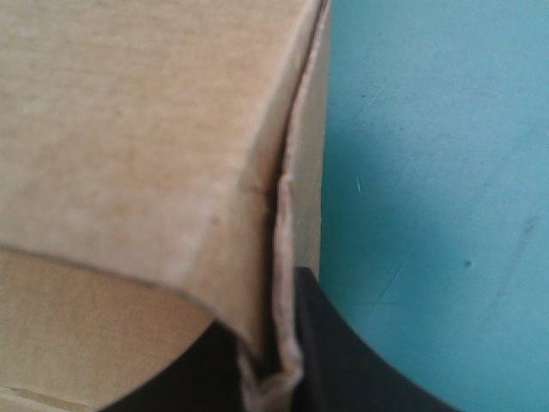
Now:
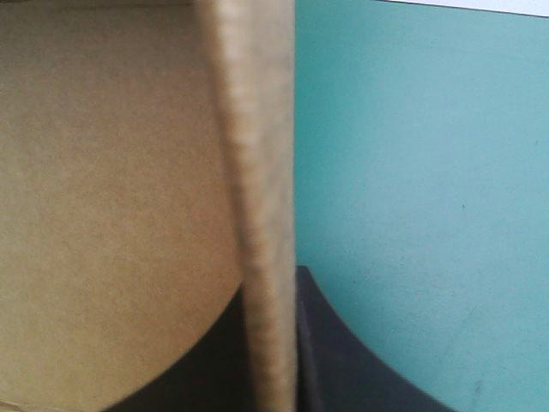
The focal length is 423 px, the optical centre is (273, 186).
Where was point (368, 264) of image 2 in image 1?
[387, 69]
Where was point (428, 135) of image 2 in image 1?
out of view
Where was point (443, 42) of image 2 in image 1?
out of view
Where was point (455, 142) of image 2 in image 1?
out of view
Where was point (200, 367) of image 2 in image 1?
on the gripper
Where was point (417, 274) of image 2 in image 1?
[461, 77]
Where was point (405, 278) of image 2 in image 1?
[442, 85]
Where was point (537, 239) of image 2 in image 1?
out of view
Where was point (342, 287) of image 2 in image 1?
[348, 105]
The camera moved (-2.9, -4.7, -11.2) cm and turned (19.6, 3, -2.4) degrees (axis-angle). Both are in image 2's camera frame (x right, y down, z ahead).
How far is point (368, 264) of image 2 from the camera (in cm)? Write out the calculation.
Match in image 1: (387, 69)
Lens distortion: small
Without the rotation = (387, 69) rotated by (-19.6, -3, 2.4) degrees = (362, 221)
Disparity in y = 221 - 264 = -43 px
Pixels from centre = 221 - 186 = 35 px
Depth = (focal length · move down - pixels from centre · move ahead) / disparity = (423 · (-4.7) - 35 · (-11.2)) / (-43) = (-1988.1 - (-392)) / (-43) = -1596.1 / (-43) = 37.1 cm
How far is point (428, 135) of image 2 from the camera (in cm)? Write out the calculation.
Match in image 1: out of view, so can't triangulate
Estimated depth ≈ 40.5 cm
